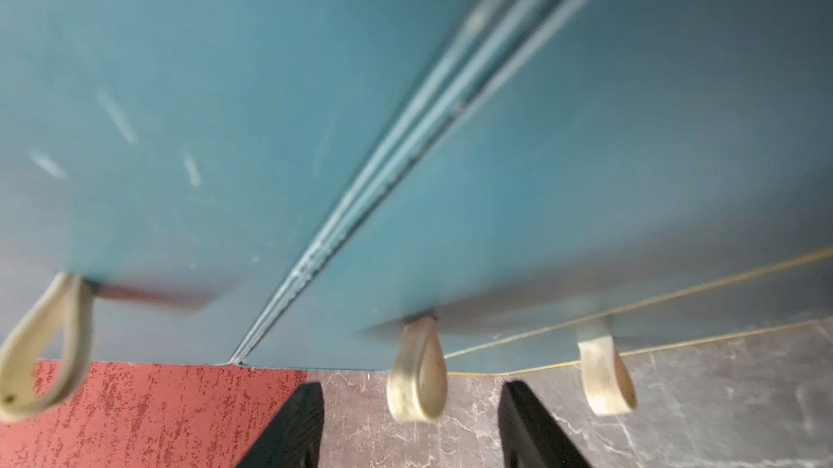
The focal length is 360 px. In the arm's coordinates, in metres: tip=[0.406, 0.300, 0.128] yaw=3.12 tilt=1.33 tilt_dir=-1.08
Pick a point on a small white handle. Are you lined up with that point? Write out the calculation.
Small white handle: at (62, 307)
Where the gripper would land if lowered vertically: (669, 416)
Gap right in the picture: about 0.015 m (measured parallel to the ground, though from here the point appears left of the landing spot)
Gap up in the picture: about 0.009 m
Picture right, in the arm's axes = (cos(yaw), sin(yaw)) = (cos(3.12), sin(3.12)) = (-1.000, 0.022)
Picture up, in the arm's axes = (-sin(yaw), cos(yaw)) = (-0.022, -1.000)
Move = gap right * picture right + gap up * picture up = 0.015 * (-1.000, 0.022) + 0.009 * (-0.022, -1.000) = (-0.015, -0.009) m
Goal = tip + move = (0.406, 0.300) + (-0.015, -0.009) = (0.391, 0.291) m
Length of the move = sqrt((-0.015)^2 + (-0.009)^2) = 0.017 m
Lined up (within 0.02 m)? 0.017 < 0.02, so yes
